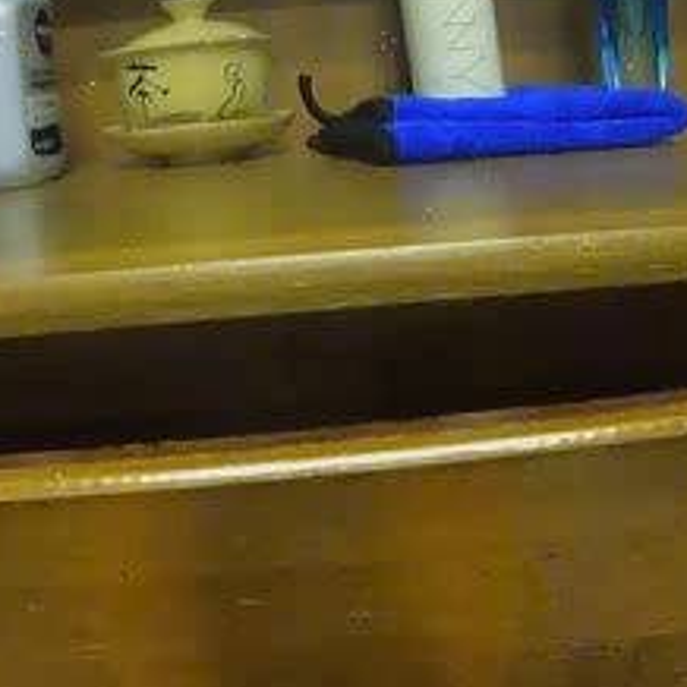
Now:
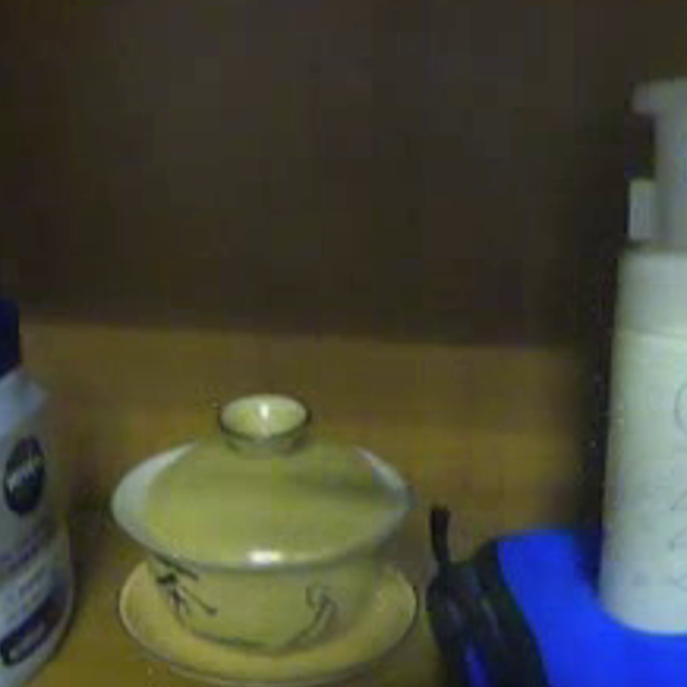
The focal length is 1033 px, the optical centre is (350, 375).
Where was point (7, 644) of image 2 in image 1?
[36, 137]
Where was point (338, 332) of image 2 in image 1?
[224, 11]
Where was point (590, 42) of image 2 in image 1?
out of view
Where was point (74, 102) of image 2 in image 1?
out of view
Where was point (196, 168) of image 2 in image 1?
out of view
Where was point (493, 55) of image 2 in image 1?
out of view
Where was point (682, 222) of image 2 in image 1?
out of view
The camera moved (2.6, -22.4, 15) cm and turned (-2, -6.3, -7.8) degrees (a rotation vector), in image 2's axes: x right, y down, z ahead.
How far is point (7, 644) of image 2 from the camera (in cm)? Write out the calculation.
Match in image 1: (36, 137)
Lens distortion: too large to triangulate
Depth ≈ 26.2 cm
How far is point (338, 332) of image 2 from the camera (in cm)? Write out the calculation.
Match in image 1: (224, 11)
Lens distortion: too large to triangulate
Depth ≈ 35.8 cm
